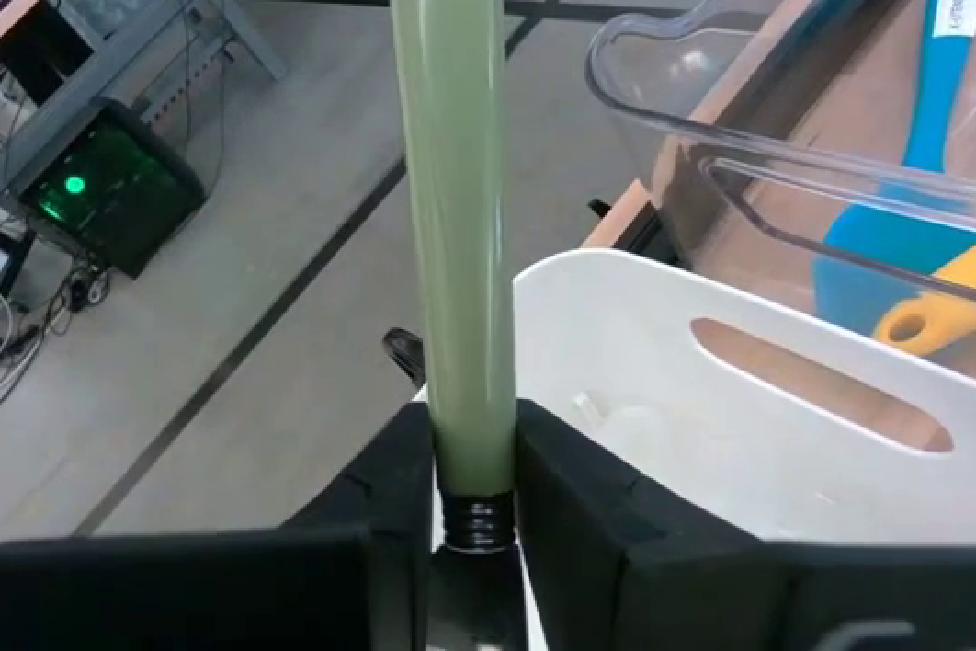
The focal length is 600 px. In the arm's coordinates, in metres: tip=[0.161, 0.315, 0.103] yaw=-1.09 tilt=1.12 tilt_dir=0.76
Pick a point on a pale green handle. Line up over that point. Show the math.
Pale green handle: pixel (454, 230)
Spot straight below the gripper: (481, 430)
Error right in the image ≈ 0.016 m (as if seen from straight overhead; perspective puts the point's pixel left of the landing spot)
Error up in the image ≈ 0.006 m
Image right, in the arm's axes = (cos(yaw), sin(yaw)) = (cos(-1.09), sin(-1.09)) = (0.462, -0.887)
Image up, in the arm's axes = (-sin(yaw), cos(yaw)) = (0.887, 0.462)
Move = error right × image right + error up × image up = 0.016 × (0.462, -0.887) + 0.006 × (0.887, 0.462) = (0.013, -0.011) m
Goal = tip + move = (0.161, 0.315) + (0.013, -0.011) = (0.174, 0.304) m
Length of the move = √(0.013² + (-0.011)²) = 0.017 m
Already lined up (within 0.02 m)? 0.017 < 0.02, so yes
